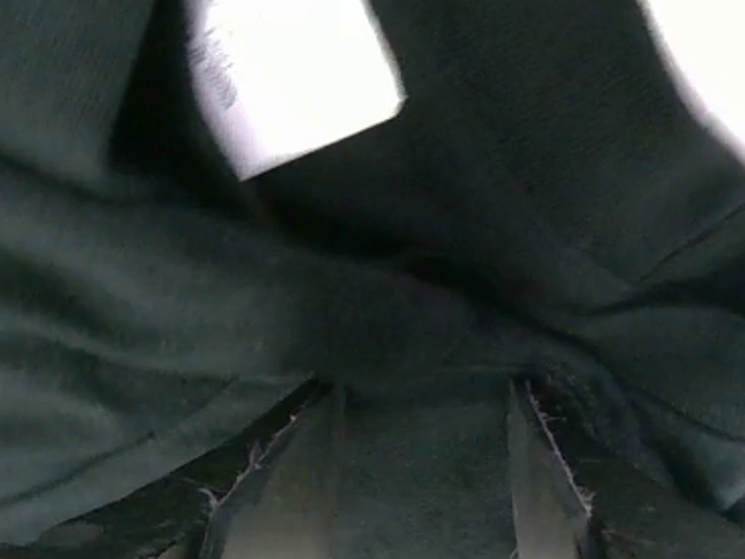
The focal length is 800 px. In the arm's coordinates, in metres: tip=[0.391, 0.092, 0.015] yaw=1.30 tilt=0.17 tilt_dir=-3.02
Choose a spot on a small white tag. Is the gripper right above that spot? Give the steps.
Small white tag: at (290, 59)
Spot straight below the gripper: (424, 393)
Error right in the picture ≈ -0.016 m
Error up in the picture ≈ 0.066 m
Picture right, in the arm's axes = (cos(yaw), sin(yaw)) = (cos(1.30), sin(1.30)) = (0.267, 0.964)
Picture up, in the arm's axes = (-sin(yaw), cos(yaw)) = (-0.964, 0.267)
Move = error right × picture right + error up × picture up = -0.016 × (0.267, 0.964) + 0.066 × (-0.964, 0.267) = (-0.068, 0.002) m
New position = tip + move = (0.391, 0.092) + (-0.068, 0.002) = (0.323, 0.094) m
Length of the move = √((-0.068)² + 0.002²) = 0.068 m
Lined up (within 0.02 m)? 0.068 ≥ 0.02, so no
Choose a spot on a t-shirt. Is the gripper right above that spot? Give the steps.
T-shirt: at (47, 302)
Spot straight below the gripper: (424, 393)
Error right in the picture ≈ -0.058 m
Error up in the picture ≈ 0.029 m
Picture right, in the arm's axes = (cos(yaw), sin(yaw)) = (cos(1.30), sin(1.30)) = (0.267, 0.964)
Picture up, in the arm's axes = (-sin(yaw), cos(yaw)) = (-0.964, 0.267)
Move = error right × picture right + error up × picture up = -0.058 × (0.267, 0.964) + 0.029 × (-0.964, 0.267) = (-0.043, -0.048) m
New position = tip + move = (0.391, 0.092) + (-0.043, -0.048) = (0.348, 0.044) m
Length of the move = √((-0.043)² + (-0.048)²) = 0.064 m
Lined up (within 0.02 m)? 0.064 ≥ 0.02, so no
